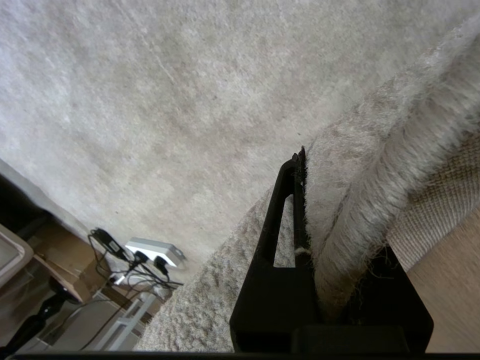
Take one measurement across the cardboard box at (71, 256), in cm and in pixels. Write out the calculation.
Real size: about 16.3 cm
Endpoints: (53, 276), (85, 242)
Size in the image = sqrt((85 - 53)^2 + (276 - 242)^2) = 47 px
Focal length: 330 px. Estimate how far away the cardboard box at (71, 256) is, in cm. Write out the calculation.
Depth = focal length * real size / size in the image = 330 * 16.3 / 47 = 114.4 cm
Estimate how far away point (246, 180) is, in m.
0.453
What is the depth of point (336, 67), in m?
0.274
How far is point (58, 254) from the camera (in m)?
1.137
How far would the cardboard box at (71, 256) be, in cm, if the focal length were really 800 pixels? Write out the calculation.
Depth = focal length * real size / size in the image = 800 * 16.3 / 47 = 277.4 cm
